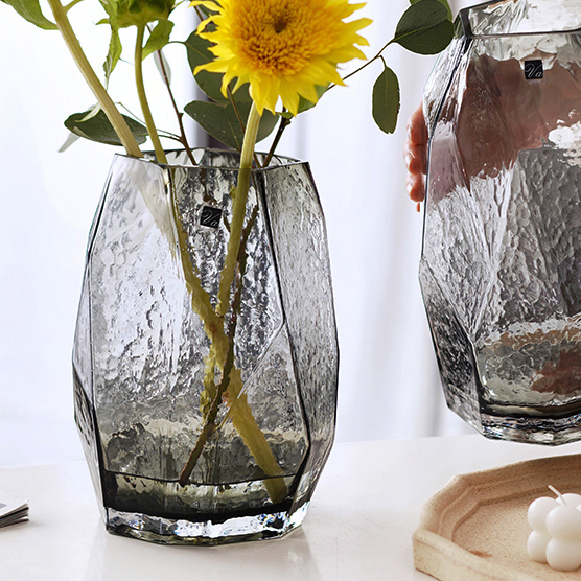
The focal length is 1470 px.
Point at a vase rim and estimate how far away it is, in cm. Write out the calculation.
Pixel: (207, 150)
Edges: (115, 155), (307, 161)
Span in pixels = √((307 - 115)² + (161 - 155)²) = 192 px
True span ≈ 12.1 cm
Depth = focal length · true span / span in pixels = 1470 · 12.1 / 192 = 92.6 cm
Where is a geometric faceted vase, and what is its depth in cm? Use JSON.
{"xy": [552, 217], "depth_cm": 88.0}
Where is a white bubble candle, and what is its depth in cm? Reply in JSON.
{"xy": [567, 531], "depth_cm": 84.4}
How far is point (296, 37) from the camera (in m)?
0.80
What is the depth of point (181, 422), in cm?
84.3
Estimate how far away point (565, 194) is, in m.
0.88
